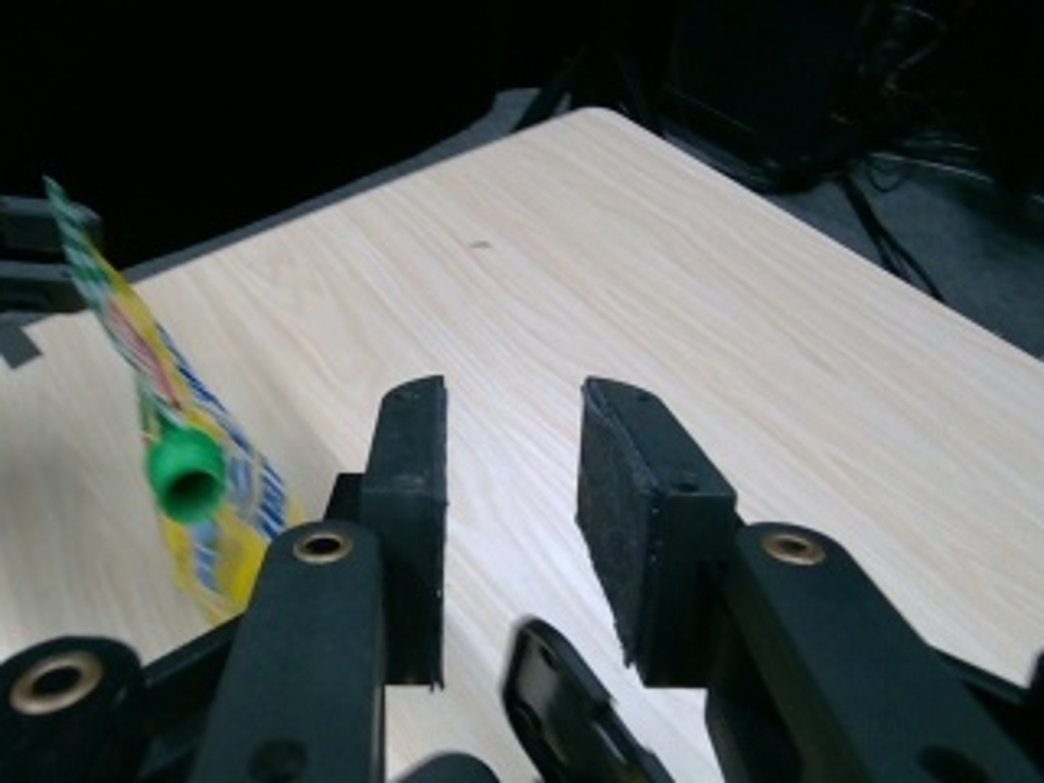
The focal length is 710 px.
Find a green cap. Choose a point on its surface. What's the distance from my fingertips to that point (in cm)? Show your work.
Where the fingertips would meet: at (508, 432), depth: about 11.2 cm
Green cap: at (187, 471), depth: about 18.0 cm
Ahead = object depth - fingertip depth = 18.0 - 11.2 = 6.8 cm
Right of the fingertips: about -7.6 cm
Down from the fingertips: about 1.4 cm
Distance = sqrt(ahead^2 + right^2 + down^2) = sqrt(6.8^2 + (-7.6)^2 + 1.4^2) = 10.3 cm
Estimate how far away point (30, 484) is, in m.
0.399
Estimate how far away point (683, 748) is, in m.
0.304
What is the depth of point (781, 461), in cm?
39.9
